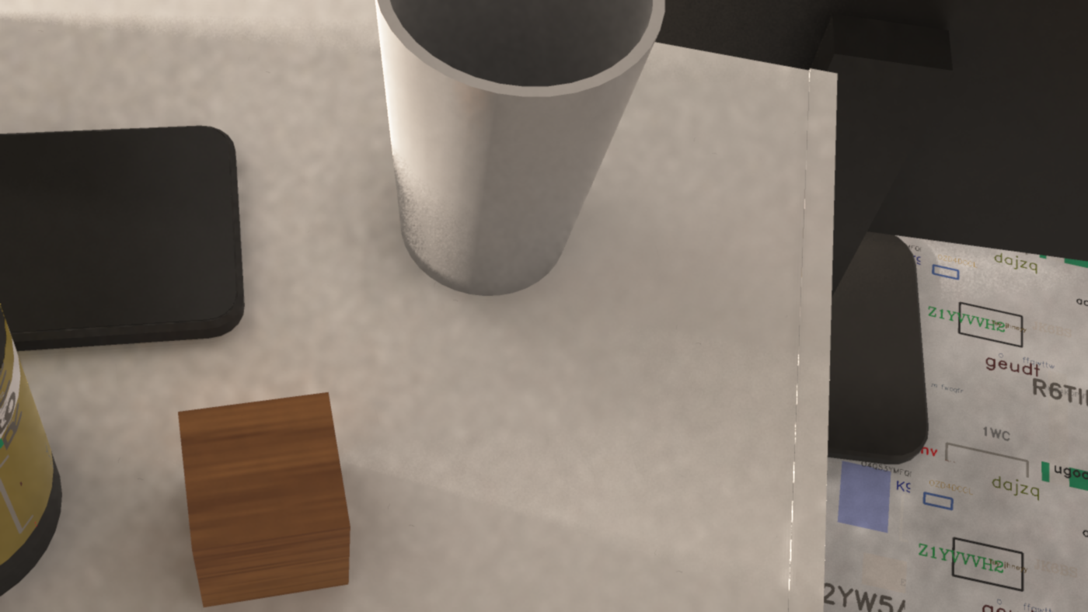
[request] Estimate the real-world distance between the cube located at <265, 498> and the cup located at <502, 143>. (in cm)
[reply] 10.1 centimeters.
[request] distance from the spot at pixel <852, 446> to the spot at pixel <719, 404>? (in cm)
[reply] 47.4 centimeters.
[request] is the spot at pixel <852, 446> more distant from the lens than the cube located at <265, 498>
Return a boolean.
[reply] True
